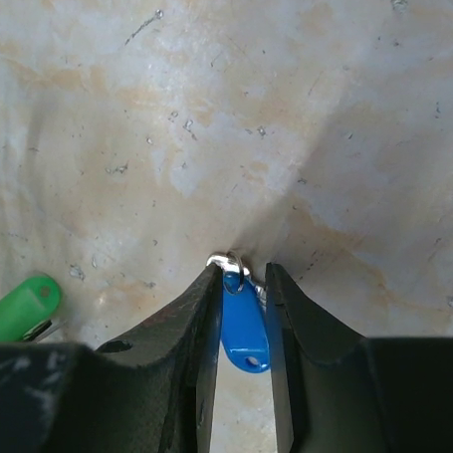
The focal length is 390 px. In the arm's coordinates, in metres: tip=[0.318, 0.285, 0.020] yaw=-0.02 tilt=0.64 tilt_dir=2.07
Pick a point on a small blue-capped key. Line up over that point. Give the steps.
Small blue-capped key: at (243, 334)
Spot straight below the gripper: (250, 264)
Gap right in the image ≈ -0.002 m
Gap up in the image ≈ -0.031 m
Image right, in the arm's axes = (cos(yaw), sin(yaw)) = (cos(-0.02), sin(-0.02)) = (1.000, -0.020)
Image up, in the arm's axes = (-sin(yaw), cos(yaw)) = (0.020, 1.000)
Move = gap right × image right + gap up × image up = -0.002 × (1.000, -0.020) + (-0.031) × (0.020, 1.000) = (-0.003, -0.031) m
Target = tip + move = (0.318, 0.285) + (-0.003, -0.031) = (0.315, 0.254) m
Distance to move = √((-0.003)² + (-0.031)²) = 0.031 m
Lined up to begin with (within 0.02 m)? 0.031 ≥ 0.02, so no
